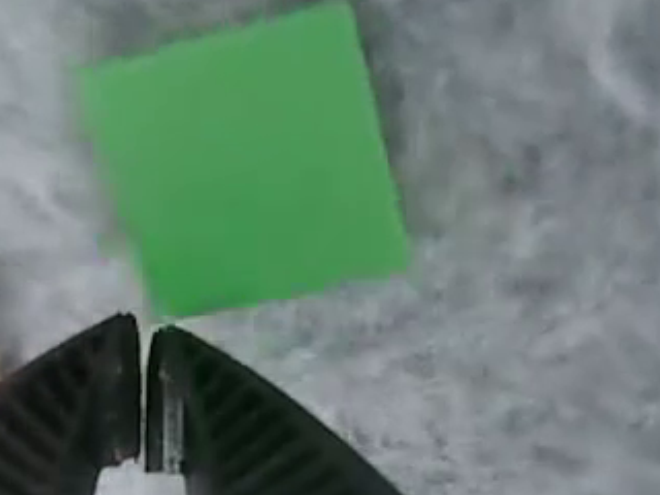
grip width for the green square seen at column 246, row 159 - 3.5 centimeters
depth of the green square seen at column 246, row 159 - 11.8 centimeters
